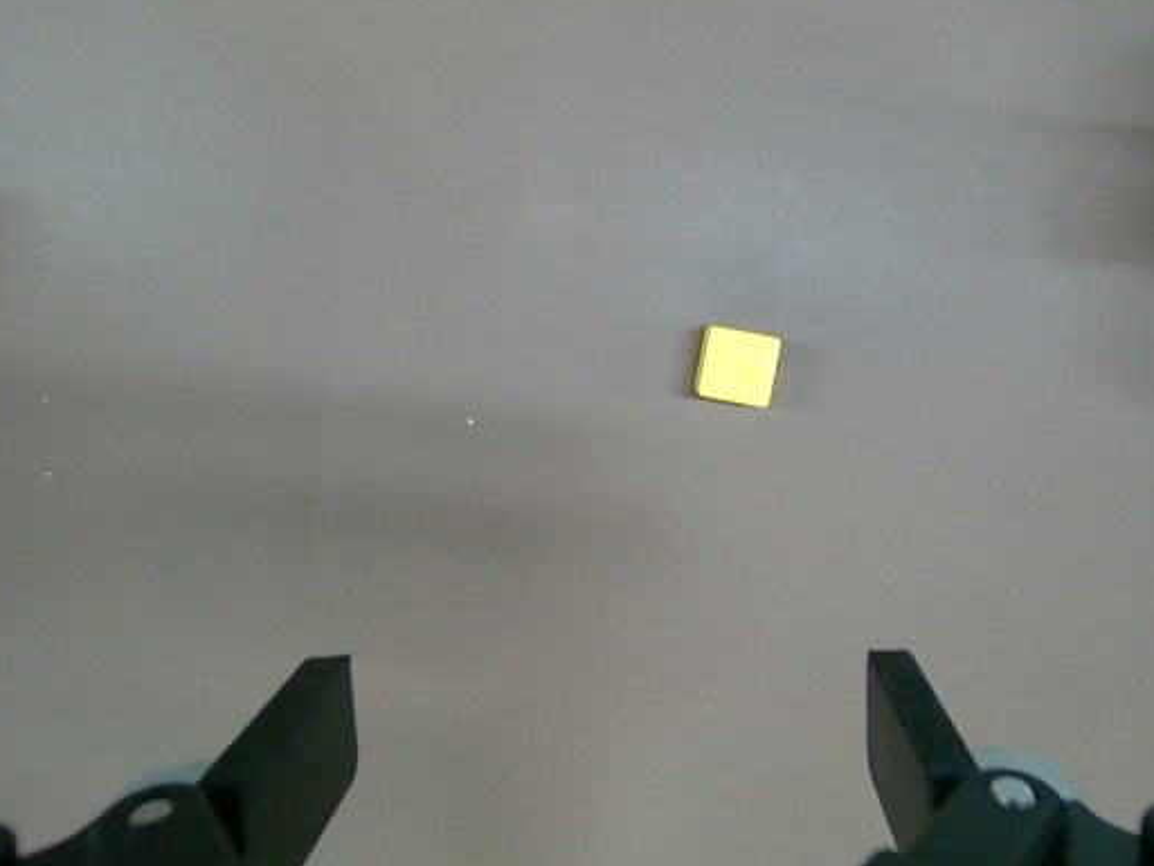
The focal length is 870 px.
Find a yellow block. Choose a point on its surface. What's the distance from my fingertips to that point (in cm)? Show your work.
Where the fingertips would meet: pixel (612, 669), depth ~ 16.4 cm
Yellow block: pixel (736, 358), depth ~ 60.7 cm
Forward = object depth - fingertip depth = 60.7 - 16.4 = 44.3 cm
Right of the fingertips ~ 5.8 cm
Down from the fingertips ~ -5.5 cm
Straight-line distance = sqrt(forward**2 + right**2 + down**2) = sqrt(44.3**2 + 5.8**2 + (-5.5)**2) = 45.0 cm
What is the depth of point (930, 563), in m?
0.658
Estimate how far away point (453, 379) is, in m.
0.643
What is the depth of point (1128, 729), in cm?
66.7
